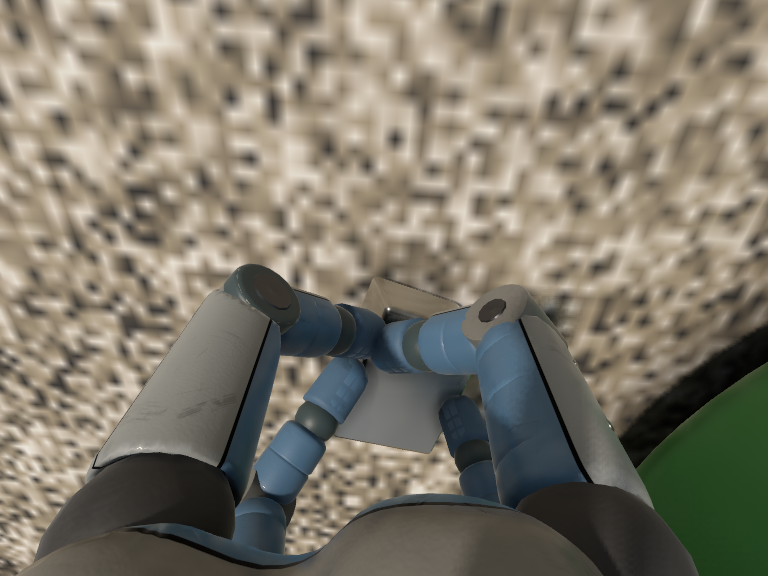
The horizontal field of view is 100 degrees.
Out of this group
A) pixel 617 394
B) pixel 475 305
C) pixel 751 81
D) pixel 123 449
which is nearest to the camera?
pixel 123 449

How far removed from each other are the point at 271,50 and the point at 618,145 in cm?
19.0

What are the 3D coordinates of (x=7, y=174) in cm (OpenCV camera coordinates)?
(-22.3, -6.7, 19.2)

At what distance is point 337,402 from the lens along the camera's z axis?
13.8 centimetres

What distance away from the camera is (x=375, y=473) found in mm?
291

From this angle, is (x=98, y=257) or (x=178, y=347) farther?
(x=98, y=257)

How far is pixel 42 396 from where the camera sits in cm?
26.3

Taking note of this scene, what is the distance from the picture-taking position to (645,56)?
0.161 meters

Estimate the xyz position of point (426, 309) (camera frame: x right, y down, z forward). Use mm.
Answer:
(22, 11, 168)

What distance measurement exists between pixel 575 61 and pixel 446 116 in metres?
0.067

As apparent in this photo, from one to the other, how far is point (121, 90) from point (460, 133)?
0.600 ft

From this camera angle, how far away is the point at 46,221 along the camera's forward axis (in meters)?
0.203

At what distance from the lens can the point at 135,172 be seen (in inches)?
7.46

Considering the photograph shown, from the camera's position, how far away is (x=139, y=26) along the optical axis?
16.1 centimetres

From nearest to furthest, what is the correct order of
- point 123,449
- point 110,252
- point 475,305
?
1. point 123,449
2. point 475,305
3. point 110,252

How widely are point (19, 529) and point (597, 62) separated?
2.092ft

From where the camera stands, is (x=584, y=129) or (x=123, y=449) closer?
(x=123, y=449)

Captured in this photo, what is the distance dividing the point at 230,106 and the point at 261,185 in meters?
0.042

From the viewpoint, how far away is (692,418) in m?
0.196

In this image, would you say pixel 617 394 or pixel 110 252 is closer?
pixel 110 252

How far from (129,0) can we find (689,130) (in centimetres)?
29.3

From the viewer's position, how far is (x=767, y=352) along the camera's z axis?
229mm

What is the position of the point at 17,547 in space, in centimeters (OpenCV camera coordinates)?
(-40.1, 28.4, 35.4)
